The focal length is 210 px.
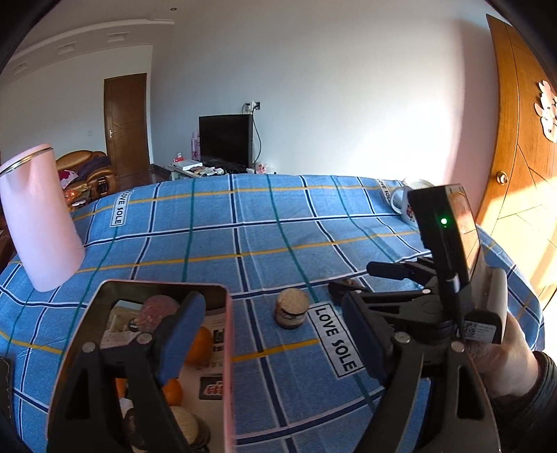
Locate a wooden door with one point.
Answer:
[515, 146]

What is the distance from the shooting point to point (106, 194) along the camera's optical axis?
2.251m

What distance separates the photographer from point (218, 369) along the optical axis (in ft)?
0.514

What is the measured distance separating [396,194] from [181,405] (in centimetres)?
58.2

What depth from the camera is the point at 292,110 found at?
1.311m

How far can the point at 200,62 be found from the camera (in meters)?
1.703

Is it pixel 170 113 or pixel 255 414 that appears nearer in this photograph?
pixel 255 414

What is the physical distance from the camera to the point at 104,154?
244.4cm

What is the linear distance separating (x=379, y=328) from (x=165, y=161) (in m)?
3.840

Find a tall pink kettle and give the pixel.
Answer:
(38, 220)

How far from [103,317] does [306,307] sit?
22.2 centimetres

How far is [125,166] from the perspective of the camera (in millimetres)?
3203

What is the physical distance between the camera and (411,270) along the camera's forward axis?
190mm

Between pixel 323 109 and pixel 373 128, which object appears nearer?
pixel 373 128

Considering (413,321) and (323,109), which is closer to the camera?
(413,321)

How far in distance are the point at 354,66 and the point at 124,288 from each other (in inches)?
56.40

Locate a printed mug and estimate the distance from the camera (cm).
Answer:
(404,204), 42.6 cm

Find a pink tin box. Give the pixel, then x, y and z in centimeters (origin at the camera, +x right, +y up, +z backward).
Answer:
[228,348], at (-3.4, -8.4, -14.5)

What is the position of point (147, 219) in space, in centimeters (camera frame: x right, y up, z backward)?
(-23.0, 3.4, -34.1)

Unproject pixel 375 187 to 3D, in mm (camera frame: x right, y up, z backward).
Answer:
(262, 128, -485)

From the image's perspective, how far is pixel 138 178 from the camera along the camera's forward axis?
10.468ft
